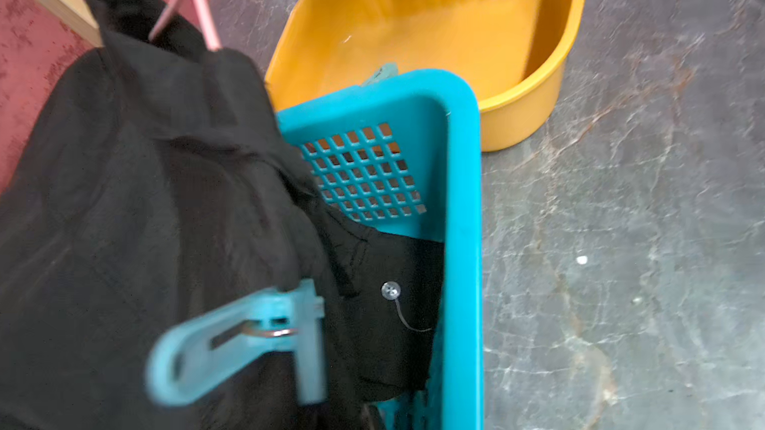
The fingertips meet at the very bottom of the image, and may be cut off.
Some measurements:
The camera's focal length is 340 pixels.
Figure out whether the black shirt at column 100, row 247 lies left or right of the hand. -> left
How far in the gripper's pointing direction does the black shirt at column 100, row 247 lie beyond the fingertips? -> 69 mm
